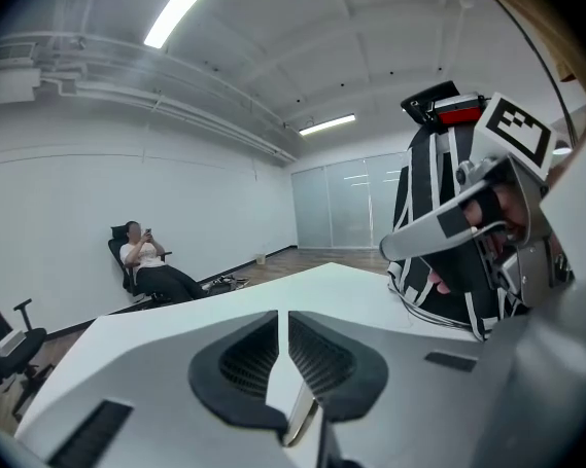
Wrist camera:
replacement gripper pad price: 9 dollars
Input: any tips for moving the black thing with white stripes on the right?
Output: lift it gently and mind the cables
Input: which one is more distant the person at [146, 260] or the spot at [366, 225]
Output: The spot at [366, 225] is further away.
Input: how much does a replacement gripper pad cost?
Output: it costs 9 dollars.
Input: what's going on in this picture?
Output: a gripper is over a white table in a big white room, with someone sitting in an office chair by the wall and a black bag-like thing with white stripes on the right.
Input: How much further from the lens than the spot at [153, 211] is the spot at [324, 219]?
Output: 267cm farther.
Input: I'd like the distance from the camera to the spot at [214, 167].
Output: Estimated at 258cm.
Input: Compare the spot at [179, 131] with the spot at [238, 168]: which one is closer to the camera?
Output: Pretty sure it's the spot at [179, 131].
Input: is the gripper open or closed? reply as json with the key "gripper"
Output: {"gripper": "slightly open"}
